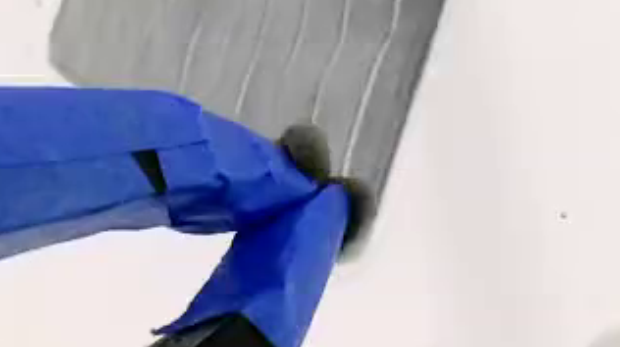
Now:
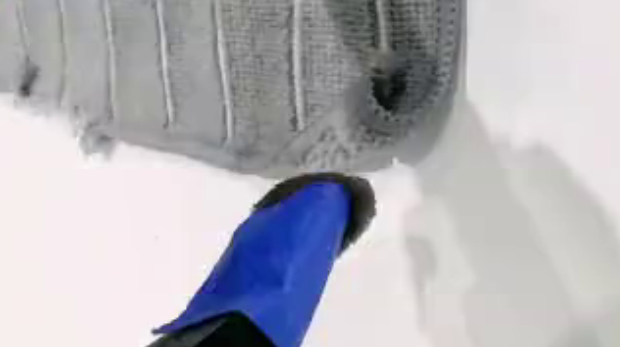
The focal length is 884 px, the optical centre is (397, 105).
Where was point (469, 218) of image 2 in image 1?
[389, 298]
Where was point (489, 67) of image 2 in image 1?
[429, 215]
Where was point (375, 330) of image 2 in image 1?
[313, 345]
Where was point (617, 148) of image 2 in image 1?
[476, 288]
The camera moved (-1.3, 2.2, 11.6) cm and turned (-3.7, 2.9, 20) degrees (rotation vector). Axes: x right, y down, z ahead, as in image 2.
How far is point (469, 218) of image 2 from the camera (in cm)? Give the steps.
Match in image 1: (389, 298)
Lens distortion: small
Without the rotation = (389, 298) rotated by (3.7, -2.9, -20) degrees = (401, 239)
Parallax in x = 401 - 469 = -68 px
Pixels from centre = 401 - 397 = 4 px
Depth = (focal length × move right - pixels from centre × move ahead) / parallax = (884 × (-1.3) - 4 × 11.6) / (-68) = (-1149.2 - 46.4) / (-68) = -1195.6 / (-68) = 17.6 cm
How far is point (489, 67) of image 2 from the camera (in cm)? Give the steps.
Match in image 1: (429, 215)
Lens distortion: small
Without the rotation = (429, 215) rotated by (3.7, -2.9, -20) degrees = (411, 149)
Parallax in y = 149 - 67 = 82 px
Pixels from centre = 149 - 105 = 44 px
Depth = (focal length × move down - pixels from centre × move ahead) / parallax = (884 × 2.2 - 44 × 11.6) / 82 = (1944.8 - 510.4) / 82 = 1434.4 / 82 = 17.5 cm
